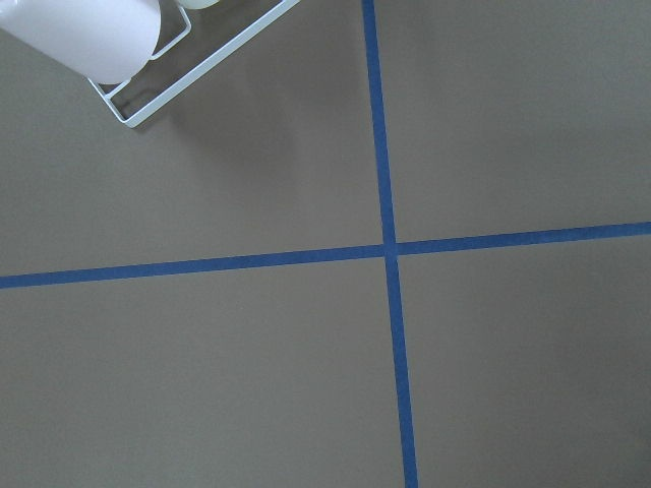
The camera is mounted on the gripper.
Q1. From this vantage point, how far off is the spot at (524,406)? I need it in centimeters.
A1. It's roughly 36.3 cm from the lens.

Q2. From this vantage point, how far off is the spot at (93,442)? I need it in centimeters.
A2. It's roughly 38.5 cm from the lens.

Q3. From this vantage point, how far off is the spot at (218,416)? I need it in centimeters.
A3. It's roughly 37.9 cm from the lens.

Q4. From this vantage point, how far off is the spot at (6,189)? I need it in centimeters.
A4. It's roughly 40.1 cm from the lens.

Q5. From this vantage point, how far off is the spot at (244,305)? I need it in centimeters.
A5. It's roughly 38.2 cm from the lens.

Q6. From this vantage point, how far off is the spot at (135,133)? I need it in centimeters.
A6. It's roughly 39.5 cm from the lens.

